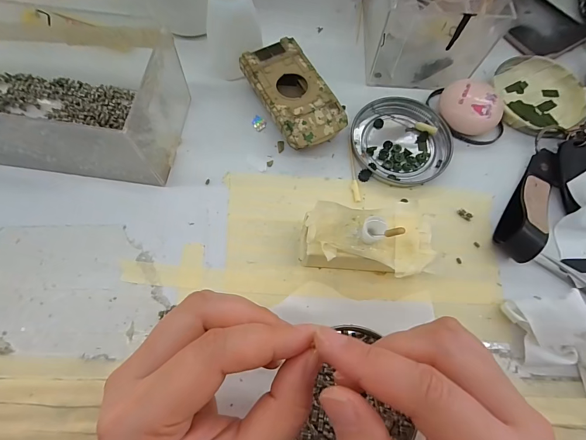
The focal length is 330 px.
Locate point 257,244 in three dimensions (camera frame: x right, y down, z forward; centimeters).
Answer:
(-2.5, 1.7, 23.5)

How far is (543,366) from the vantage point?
21.0 cm

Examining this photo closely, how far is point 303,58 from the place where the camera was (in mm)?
267

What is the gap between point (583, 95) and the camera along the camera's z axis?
280mm

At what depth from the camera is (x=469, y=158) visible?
0.877 feet

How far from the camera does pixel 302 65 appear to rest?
0.264 m

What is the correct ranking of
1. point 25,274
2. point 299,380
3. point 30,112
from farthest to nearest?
1. point 30,112
2. point 25,274
3. point 299,380

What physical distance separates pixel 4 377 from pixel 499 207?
0.350 metres

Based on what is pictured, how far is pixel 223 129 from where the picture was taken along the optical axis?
270mm

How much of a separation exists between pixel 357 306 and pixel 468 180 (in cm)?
13.7

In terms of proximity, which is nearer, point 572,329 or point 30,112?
point 572,329

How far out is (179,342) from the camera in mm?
129

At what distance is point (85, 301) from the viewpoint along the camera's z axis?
0.713 feet

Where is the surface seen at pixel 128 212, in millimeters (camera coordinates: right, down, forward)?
(-121, -6, 241)

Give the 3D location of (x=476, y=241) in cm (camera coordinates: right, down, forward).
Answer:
(13.5, 1.6, 23.9)

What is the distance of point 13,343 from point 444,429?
24.9 cm

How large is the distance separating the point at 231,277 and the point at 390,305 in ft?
0.363

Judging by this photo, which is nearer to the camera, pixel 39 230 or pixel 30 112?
pixel 39 230

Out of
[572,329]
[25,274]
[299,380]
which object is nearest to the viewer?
[299,380]

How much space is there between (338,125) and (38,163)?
22.0 centimetres

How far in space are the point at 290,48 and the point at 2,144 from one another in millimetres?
225

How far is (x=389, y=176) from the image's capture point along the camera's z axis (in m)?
0.255
